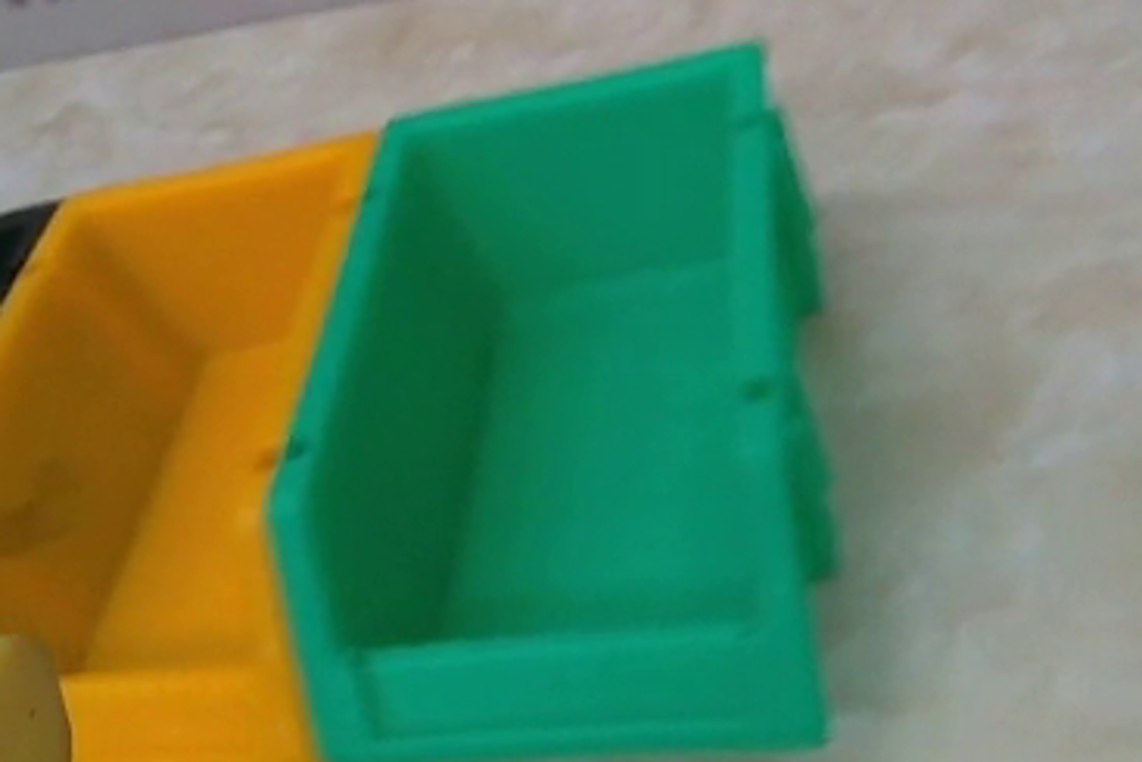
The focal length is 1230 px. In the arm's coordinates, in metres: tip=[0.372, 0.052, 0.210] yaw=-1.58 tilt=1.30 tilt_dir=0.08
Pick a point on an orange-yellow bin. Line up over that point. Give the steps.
Orange-yellow bin: at (76, 505)
Spot straight below the gripper: below the picture
Gap right in the picture ≈ -0.242 m
Gap up in the picture ≈ 0.179 m
Picture right, in the arm's axes = (cos(yaw), sin(yaw)) = (cos(-1.58), sin(-1.58)) = (-0.009, -1.000)
Picture up, in the arm's axes = (-sin(yaw), cos(yaw)) = (1.000, -0.009)
Move = gap right * picture right + gap up * picture up = -0.242 * (-0.009, -1.000) + 0.179 * (1.000, -0.009) = (0.181, 0.240) m
New position = tip + move = (0.372, 0.052) + (0.181, 0.240) = (0.553, 0.292) m
Distance to move = sqrt(0.181^2 + 0.240^2) = 0.301 m
Lined up before moving (within 0.02 m)? 0.301 >= 0.02, so no
